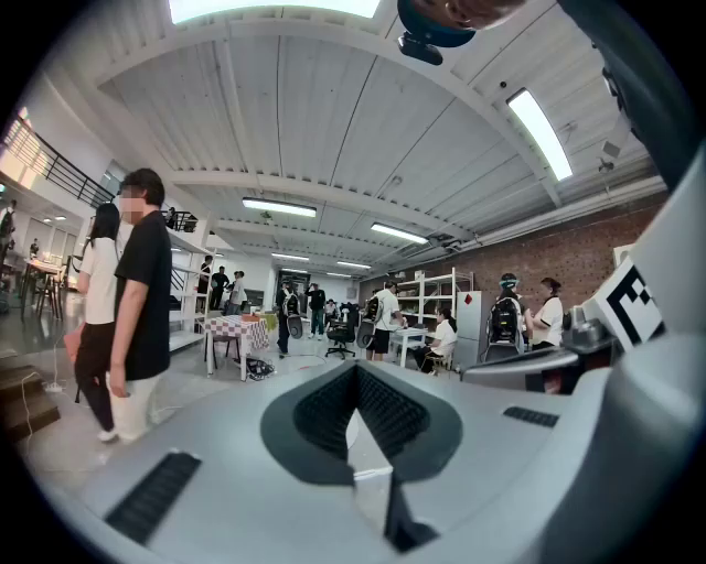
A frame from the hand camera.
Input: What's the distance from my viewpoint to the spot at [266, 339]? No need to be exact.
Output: That's 2.4 m.
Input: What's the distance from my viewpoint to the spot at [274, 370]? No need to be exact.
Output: That's 2.0 m.
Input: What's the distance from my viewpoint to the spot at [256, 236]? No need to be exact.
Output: That's 4.2 m.
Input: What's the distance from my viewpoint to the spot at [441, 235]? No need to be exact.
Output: That's 3.4 m.
